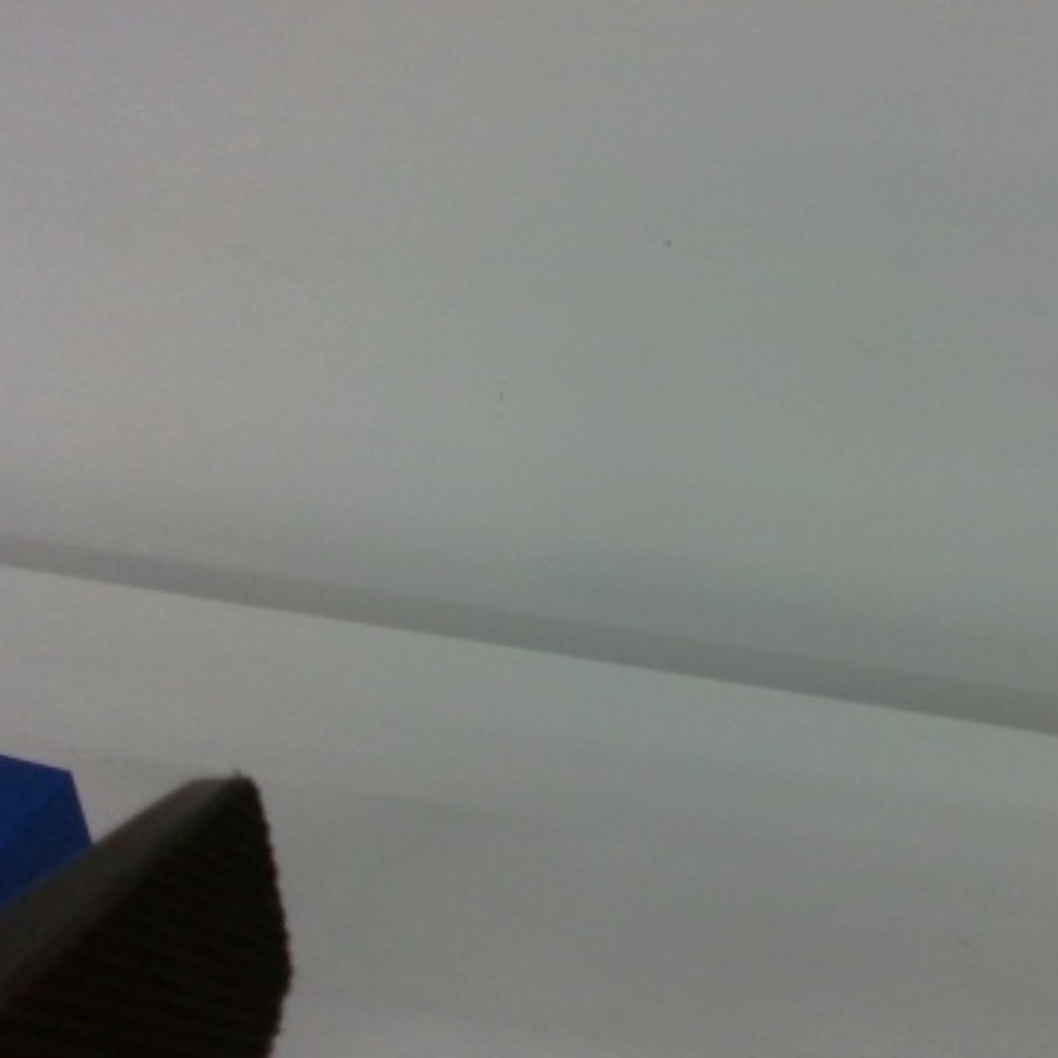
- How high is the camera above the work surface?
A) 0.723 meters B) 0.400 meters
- B)
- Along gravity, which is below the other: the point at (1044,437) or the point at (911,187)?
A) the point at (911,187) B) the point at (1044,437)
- B)
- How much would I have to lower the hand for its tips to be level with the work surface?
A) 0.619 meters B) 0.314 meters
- B)
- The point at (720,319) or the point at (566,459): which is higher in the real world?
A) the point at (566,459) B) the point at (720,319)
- B)
